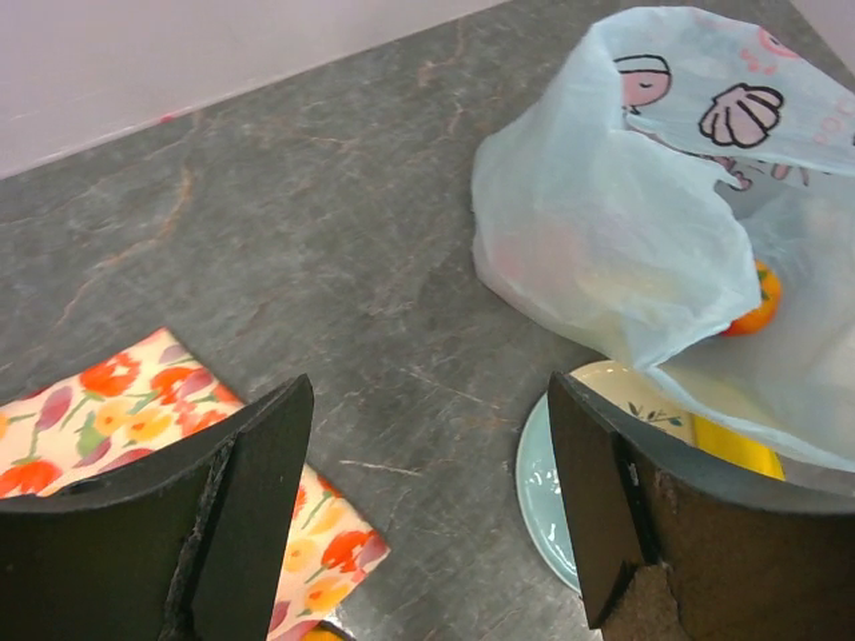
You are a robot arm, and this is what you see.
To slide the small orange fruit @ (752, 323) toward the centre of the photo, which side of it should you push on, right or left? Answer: Right.
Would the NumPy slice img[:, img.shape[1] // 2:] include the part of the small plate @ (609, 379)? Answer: Yes.
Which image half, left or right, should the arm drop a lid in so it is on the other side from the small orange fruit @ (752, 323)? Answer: Left.
